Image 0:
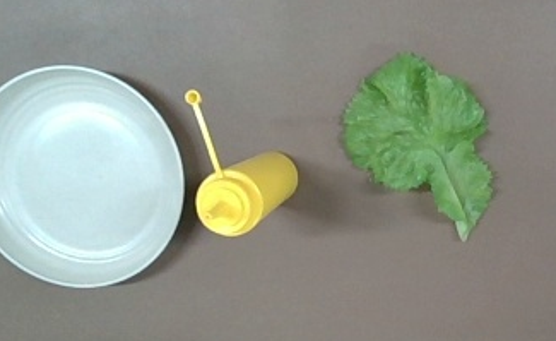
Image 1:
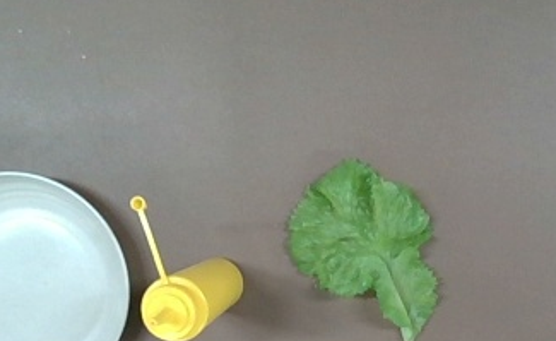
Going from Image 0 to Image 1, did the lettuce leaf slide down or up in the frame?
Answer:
down
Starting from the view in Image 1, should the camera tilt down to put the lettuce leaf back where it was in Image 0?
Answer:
yes
